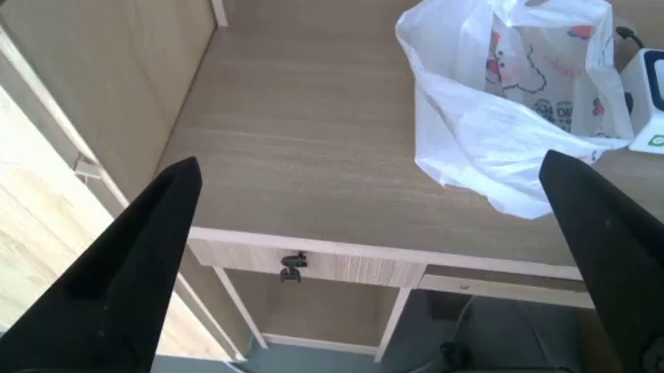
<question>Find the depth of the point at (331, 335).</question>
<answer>around 95.8 centimeters</answer>
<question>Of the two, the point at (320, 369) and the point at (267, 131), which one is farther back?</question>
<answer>the point at (320, 369)</answer>
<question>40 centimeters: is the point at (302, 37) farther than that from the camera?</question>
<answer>yes</answer>
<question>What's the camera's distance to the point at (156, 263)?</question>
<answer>around 9.9 centimeters</answer>
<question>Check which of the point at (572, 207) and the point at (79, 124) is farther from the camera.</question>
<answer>the point at (79, 124)</answer>
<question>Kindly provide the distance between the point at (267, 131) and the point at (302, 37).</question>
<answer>around 17.4 centimeters</answer>
